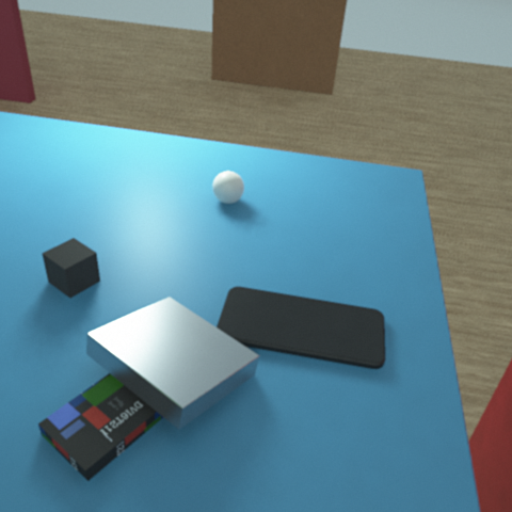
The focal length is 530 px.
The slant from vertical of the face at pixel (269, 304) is 90°.
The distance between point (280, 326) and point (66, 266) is 20.6cm.
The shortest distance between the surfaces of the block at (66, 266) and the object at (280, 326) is 13.0cm.
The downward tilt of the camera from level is 37°.
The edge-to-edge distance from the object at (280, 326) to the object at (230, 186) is 15.6cm.
